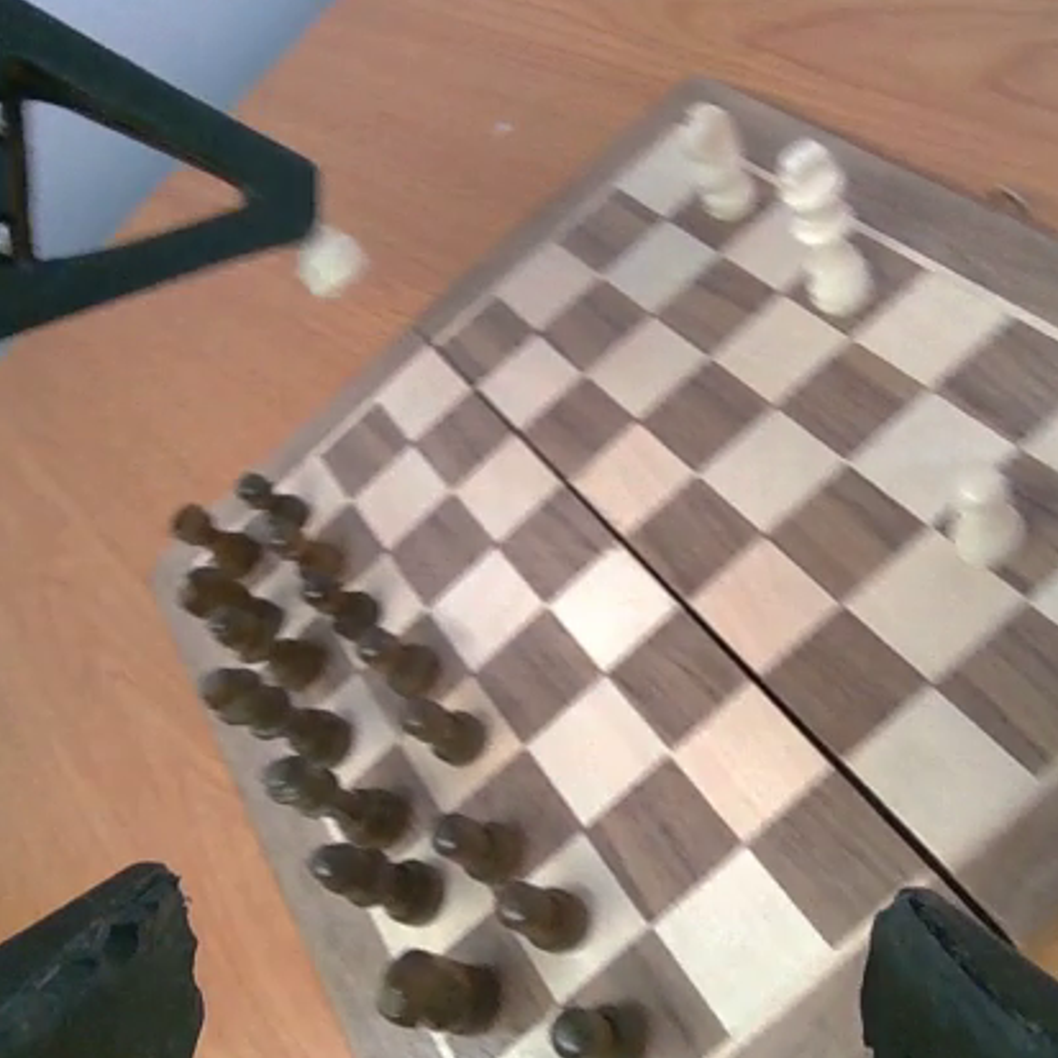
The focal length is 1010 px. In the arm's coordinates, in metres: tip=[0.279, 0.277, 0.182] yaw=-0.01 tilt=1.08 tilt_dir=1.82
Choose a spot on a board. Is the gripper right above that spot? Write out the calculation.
Board: pixel (641, 485)
Spot straight below the gripper: (846, 1055)
Gap right in the picture ≈ -0.036 m
Gap up in the picture ≈ 0.156 m
Picture right, in the arm's axes = (cos(yaw), sin(yaw)) = (cos(-0.01), sin(-0.01)) = (1.000, -0.010)
Picture up, in the arm's axes = (-sin(yaw), cos(yaw)) = (0.010, 1.000)
Move = gap right * picture right + gap up * picture up = -0.036 * (1.000, -0.010) + 0.156 * (0.010, 1.000) = (-0.034, 0.156) m
Target = tip + move = (0.279, 0.277) + (-0.034, 0.156) = (0.245, 0.433) m
Distance to move = sqrt((-0.034)^2 + 0.156^2) = 0.160 m
Lined up (within 0.02 m)? 0.160 >= 0.02, so no
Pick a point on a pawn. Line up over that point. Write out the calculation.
Pawn: pixel (544, 915)
Spot straight below the gripper: (846, 1055)
Gap right in the picture ≈ -0.061 m
Gap up in the picture ≈ 0.030 m
Picture right, in the arm's axes = (cos(yaw), sin(yaw)) = (cos(-0.01), sin(-0.01)) = (1.000, -0.010)
Picture up, in the arm's axes = (-sin(yaw), cos(yaw)) = (0.010, 1.000)
Move = gap right * picture right + gap up * picture up = -0.061 * (1.000, -0.010) + 0.030 * (0.010, 1.000) = (-0.061, 0.031) m
Target = tip + move = (0.279, 0.277) + (-0.061, 0.031) = (0.218, 0.308) m
Distance to move = sqrt((-0.061)^2 + 0.031^2) = 0.068 m
Already lined up (within 0.02 m)? 0.068 >= 0.02, so no
